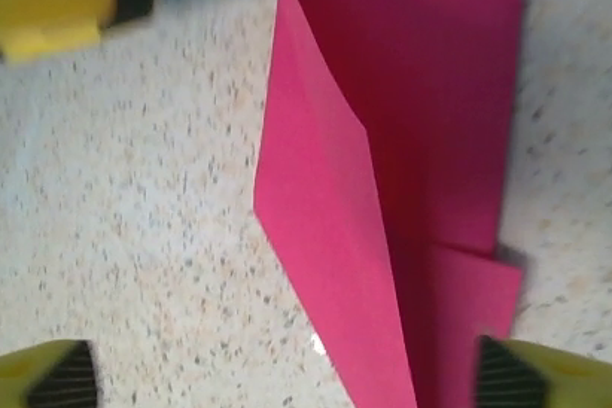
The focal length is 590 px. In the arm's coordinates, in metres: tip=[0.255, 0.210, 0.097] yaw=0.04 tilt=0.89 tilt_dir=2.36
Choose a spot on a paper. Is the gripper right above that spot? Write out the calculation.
Paper: pixel (398, 27)
Where the gripper would land: (494, 314)
Error right in the picture: about -0.021 m
Error up in the picture: about 0.084 m
Picture right, in the arm's axes = (cos(yaw), sin(yaw)) = (cos(0.04), sin(0.04)) = (0.999, 0.040)
Picture up, in the arm's axes = (-sin(yaw), cos(yaw)) = (-0.040, 0.999)
Move = error right * picture right + error up * picture up = -0.021 * (0.999, 0.040) + 0.084 * (-0.040, 0.999) = (-0.024, 0.083) m
New position = tip + move = (0.255, 0.210) + (-0.024, 0.083) = (0.231, 0.293) m
Length of the move = sqrt((-0.024)^2 + 0.083^2) = 0.086 m
Lined up (within 0.02 m)? 0.086 >= 0.02, so no
